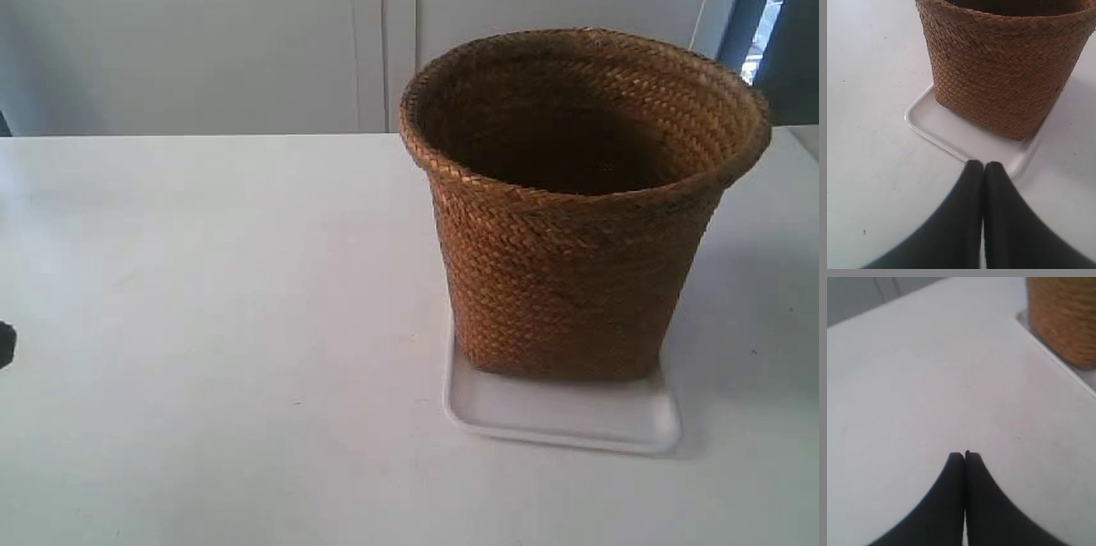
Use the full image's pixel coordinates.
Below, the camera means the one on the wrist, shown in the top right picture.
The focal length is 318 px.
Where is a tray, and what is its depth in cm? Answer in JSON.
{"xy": [965, 136], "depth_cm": 48.4}
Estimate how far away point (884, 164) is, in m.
0.445
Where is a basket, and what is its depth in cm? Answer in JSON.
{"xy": [1011, 55], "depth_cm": 33.6}
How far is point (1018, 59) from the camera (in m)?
0.341
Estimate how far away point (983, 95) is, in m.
0.411
